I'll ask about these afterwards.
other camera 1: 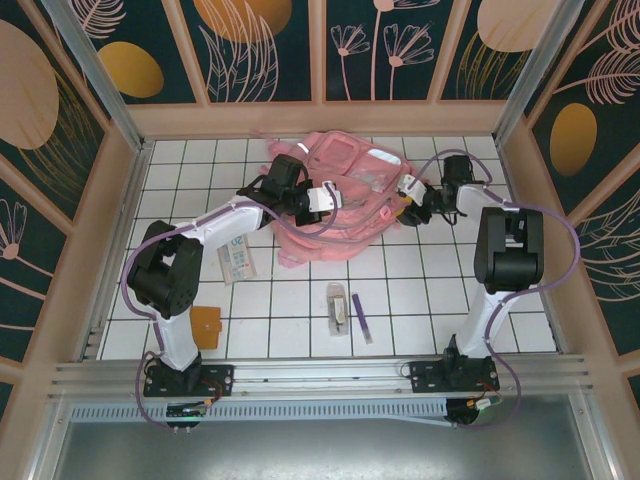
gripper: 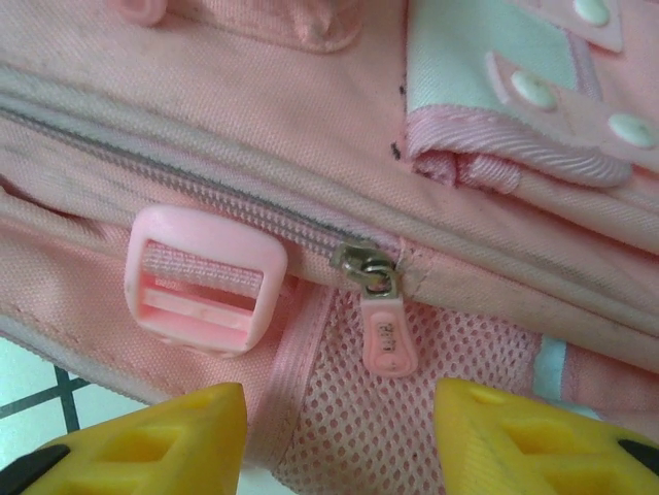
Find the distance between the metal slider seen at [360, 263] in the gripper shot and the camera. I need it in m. From the lens, the metal slider seen at [360, 263] in the gripper shot is about 0.088 m away.
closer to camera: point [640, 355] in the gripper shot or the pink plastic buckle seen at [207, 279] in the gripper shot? Of point [640, 355] in the gripper shot and the pink plastic buckle seen at [207, 279] in the gripper shot, the camera is closer to the pink plastic buckle seen at [207, 279] in the gripper shot.
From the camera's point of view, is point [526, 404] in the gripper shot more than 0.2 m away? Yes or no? no
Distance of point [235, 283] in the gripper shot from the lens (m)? Point [235, 283] in the gripper shot sits 0.087 m from the camera.
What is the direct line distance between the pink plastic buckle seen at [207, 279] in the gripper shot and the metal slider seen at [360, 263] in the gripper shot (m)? Going straight from the pink plastic buckle seen at [207, 279] in the gripper shot to the metal slider seen at [360, 263] in the gripper shot covers 0.033 m.
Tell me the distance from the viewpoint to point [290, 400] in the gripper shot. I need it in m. The range from the camera to point [290, 400] in the gripper shot is 0.095 m.
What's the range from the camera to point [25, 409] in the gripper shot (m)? In camera coordinates, point [25, 409] in the gripper shot has a depth of 0.140 m.
